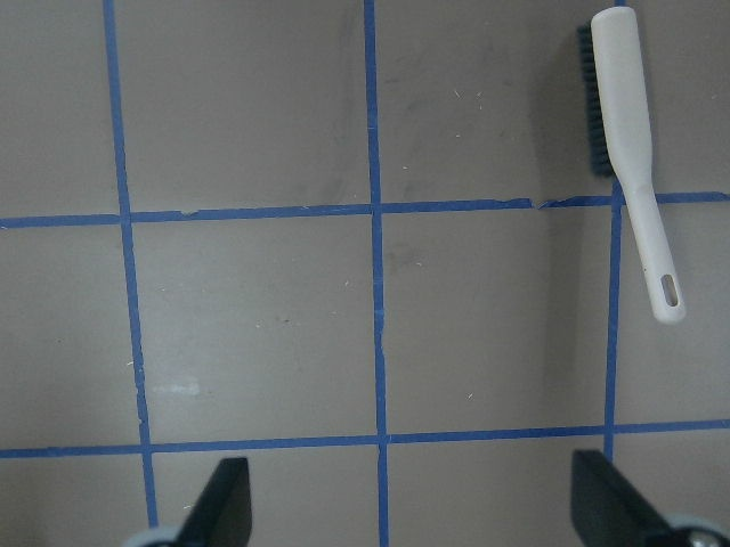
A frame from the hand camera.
Along the viewing direction, how far away is the spot at pixel column 416, row 334? (in metres) -> 0.538 metres
So how far away from us is the spot at pixel column 185, row 317 in this picture? (in metres) -> 0.532 metres
Work out how far the spot at pixel column 51, row 245 is from the camera's viewpoint. (in metres) -> 0.519 metres
What's the distance from my viewpoint to the spot at pixel column 122, row 499? (in metres) -> 0.560 metres
How far from the camera would you say the spot at pixel column 358, row 283 is? (in metres) -> 0.530 metres
